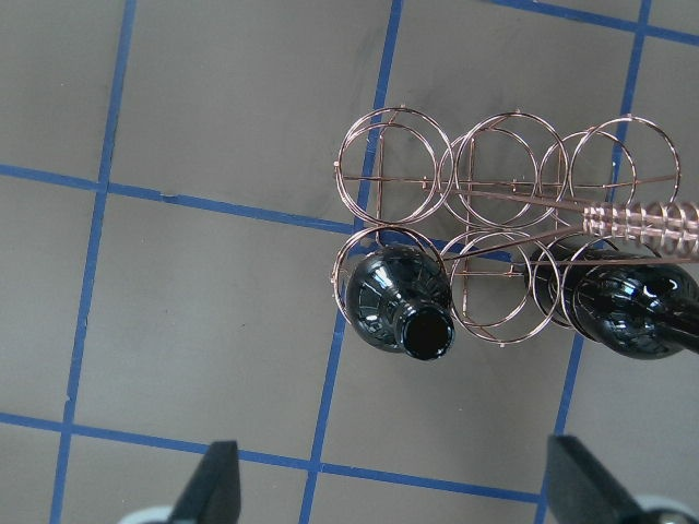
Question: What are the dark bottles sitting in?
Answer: A copper-coloured wire rack

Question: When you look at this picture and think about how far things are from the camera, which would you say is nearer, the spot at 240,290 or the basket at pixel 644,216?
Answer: Closer: the basket at pixel 644,216

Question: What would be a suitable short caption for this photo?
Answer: Dark bottles in a copper wire rack

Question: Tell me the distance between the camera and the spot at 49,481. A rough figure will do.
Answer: The spot at 49,481 sits about 19 inches away.

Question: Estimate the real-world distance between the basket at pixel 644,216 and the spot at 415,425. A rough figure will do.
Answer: Around 15 inches, point to point.

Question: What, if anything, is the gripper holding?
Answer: The gripper isn't holding anything.

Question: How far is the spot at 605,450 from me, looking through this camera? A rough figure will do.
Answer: Estimated at 20 inches.

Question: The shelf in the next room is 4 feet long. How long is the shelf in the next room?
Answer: 4 feet

